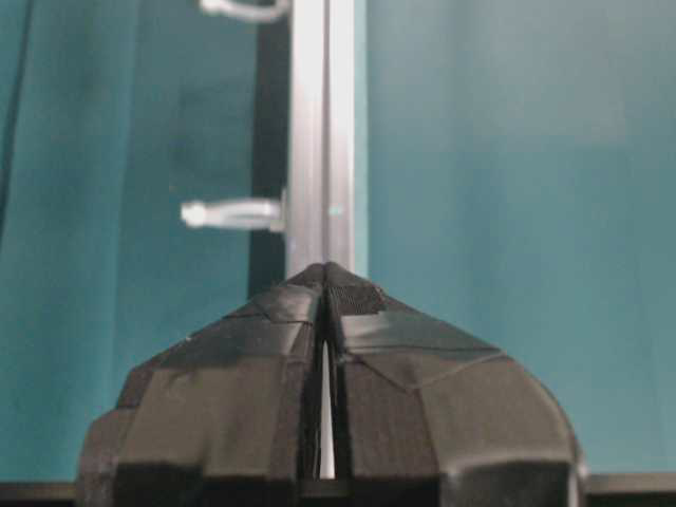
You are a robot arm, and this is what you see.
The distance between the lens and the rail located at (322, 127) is 31cm.
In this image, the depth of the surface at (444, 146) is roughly 36cm.
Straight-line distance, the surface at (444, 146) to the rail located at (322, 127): 8cm.
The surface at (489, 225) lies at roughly 35cm from the camera.
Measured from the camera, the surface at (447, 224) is 35cm away.
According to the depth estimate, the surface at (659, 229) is 35cm from the camera.
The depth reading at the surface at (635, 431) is 32cm.
